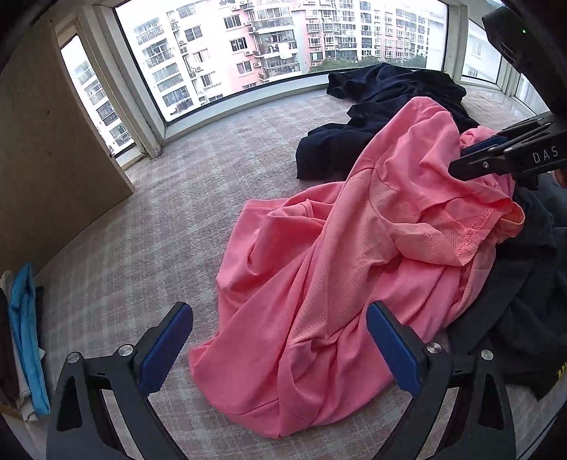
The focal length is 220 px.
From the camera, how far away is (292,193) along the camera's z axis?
22.5 cm

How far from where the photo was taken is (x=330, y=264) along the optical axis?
0.129 metres

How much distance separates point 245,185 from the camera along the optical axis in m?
0.241

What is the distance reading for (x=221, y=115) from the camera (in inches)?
13.36

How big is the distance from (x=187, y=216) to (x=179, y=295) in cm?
9.4

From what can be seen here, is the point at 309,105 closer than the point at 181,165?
No

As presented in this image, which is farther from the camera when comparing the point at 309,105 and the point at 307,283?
the point at 309,105

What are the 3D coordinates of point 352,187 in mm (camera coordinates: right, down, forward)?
(55, -39, 157)

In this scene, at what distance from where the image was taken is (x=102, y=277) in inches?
8.20

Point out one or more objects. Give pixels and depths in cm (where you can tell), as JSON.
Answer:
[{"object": "dark grey garment", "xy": [524, 301]}, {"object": "plaid bed cover", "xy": [159, 219], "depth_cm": 23.8}, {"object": "crumpled pink shirt", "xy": [319, 283], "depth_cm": 12.3}]

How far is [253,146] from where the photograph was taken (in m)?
0.280

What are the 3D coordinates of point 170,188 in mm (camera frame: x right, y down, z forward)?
(-150, -70, 266)

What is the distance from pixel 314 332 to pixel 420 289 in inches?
3.03

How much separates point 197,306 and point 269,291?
85mm

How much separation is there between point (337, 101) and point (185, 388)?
46.0 cm

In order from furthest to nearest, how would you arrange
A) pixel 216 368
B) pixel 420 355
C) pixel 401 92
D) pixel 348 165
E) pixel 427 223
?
pixel 401 92 > pixel 348 165 > pixel 427 223 > pixel 216 368 > pixel 420 355

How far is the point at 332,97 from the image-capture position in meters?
0.338

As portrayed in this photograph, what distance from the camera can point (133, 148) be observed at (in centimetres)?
32.5
